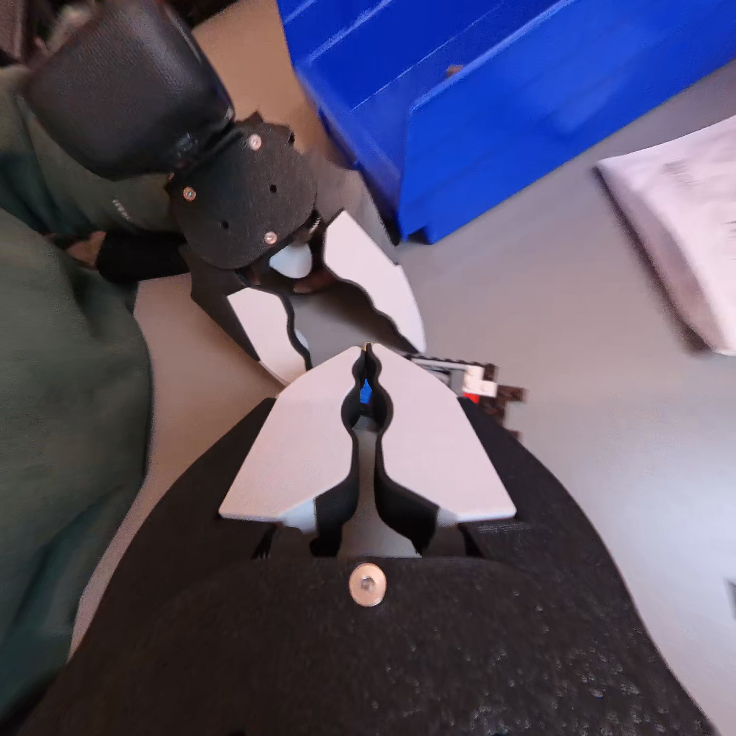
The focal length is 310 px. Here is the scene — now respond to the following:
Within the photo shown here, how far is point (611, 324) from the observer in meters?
0.173

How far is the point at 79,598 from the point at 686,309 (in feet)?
1.409

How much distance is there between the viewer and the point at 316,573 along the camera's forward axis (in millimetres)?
51

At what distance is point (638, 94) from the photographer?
0.183 meters

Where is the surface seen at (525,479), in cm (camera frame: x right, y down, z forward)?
(3.6, 2.6, 7.1)

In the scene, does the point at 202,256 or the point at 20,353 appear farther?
the point at 20,353

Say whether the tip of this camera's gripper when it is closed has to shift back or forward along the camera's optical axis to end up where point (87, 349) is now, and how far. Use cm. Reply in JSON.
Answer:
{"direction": "forward", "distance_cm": 9.3}

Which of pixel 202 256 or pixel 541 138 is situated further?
pixel 541 138

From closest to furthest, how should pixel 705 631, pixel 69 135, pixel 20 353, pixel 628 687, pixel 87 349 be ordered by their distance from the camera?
pixel 628 687 < pixel 69 135 < pixel 705 631 < pixel 20 353 < pixel 87 349

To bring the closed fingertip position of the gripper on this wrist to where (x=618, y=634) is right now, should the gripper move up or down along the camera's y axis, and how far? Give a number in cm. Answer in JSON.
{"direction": "down", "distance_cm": 4.9}

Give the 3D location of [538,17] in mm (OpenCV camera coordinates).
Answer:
(67, -137, 121)

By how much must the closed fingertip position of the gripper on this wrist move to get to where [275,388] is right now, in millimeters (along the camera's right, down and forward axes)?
(-69, 23, 86)

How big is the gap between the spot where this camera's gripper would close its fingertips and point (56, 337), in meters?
0.235

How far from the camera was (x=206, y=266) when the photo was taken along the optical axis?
0.165 meters

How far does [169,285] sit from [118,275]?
68 millimetres

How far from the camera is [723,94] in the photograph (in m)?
0.192

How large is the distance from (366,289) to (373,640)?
15.4 cm

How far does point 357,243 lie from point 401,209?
0.130 ft

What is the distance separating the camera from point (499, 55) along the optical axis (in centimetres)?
12.6

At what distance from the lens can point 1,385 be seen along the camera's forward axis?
7.50 inches

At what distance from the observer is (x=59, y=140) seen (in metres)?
0.077

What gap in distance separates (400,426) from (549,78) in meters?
0.182

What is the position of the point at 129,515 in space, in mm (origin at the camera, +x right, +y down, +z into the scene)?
(-182, 112, 236)

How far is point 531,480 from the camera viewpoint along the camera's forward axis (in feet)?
0.232

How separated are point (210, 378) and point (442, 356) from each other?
18.6 cm

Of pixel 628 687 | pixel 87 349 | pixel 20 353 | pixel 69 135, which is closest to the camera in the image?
pixel 628 687

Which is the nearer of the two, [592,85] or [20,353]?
[592,85]
